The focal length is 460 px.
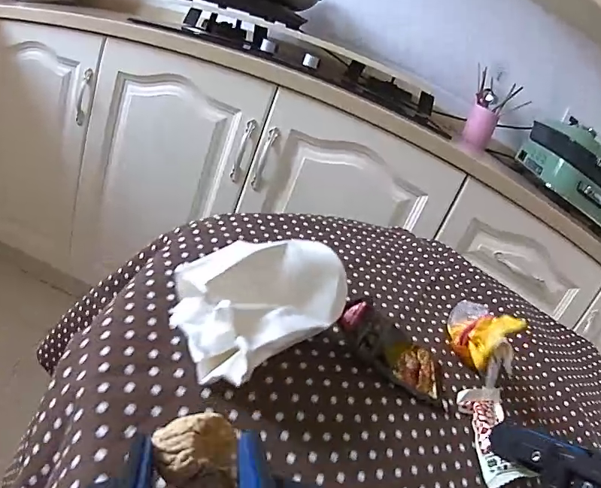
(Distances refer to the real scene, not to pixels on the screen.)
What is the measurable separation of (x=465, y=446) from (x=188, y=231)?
0.802ft

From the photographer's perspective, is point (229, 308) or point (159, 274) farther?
point (159, 274)

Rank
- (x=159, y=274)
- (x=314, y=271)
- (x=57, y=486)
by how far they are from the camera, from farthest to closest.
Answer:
(x=159, y=274) → (x=314, y=271) → (x=57, y=486)

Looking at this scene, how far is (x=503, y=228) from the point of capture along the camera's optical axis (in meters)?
0.90

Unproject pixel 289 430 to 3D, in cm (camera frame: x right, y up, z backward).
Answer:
(-0.3, -8.6, -20.5)

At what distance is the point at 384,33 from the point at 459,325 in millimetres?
1191

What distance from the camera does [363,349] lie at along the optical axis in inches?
10.79

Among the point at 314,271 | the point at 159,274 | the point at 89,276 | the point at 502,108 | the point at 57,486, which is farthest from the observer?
the point at 502,108

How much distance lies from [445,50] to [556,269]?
0.73m

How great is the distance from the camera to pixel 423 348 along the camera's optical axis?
32.2 cm

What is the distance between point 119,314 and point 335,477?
13.9 cm

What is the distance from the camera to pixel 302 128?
2.989 feet

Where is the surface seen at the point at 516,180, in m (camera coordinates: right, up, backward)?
(0.453, 0.146, -0.893)

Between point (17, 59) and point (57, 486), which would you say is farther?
point (17, 59)

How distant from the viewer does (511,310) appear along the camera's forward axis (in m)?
0.46

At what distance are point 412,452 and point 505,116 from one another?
1313mm

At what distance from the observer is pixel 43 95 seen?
980mm

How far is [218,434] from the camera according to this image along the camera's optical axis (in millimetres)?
116

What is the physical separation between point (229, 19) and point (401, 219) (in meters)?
0.66

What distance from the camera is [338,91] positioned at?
86.4cm

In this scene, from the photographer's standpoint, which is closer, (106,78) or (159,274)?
(159,274)

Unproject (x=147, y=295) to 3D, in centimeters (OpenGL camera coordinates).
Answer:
(-8.6, -2.8, -25.3)

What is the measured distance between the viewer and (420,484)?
20.8cm
